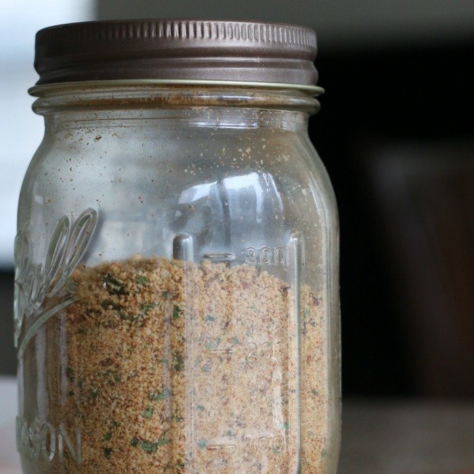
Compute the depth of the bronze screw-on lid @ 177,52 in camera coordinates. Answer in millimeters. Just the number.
308
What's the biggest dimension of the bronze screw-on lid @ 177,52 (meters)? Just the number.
0.070
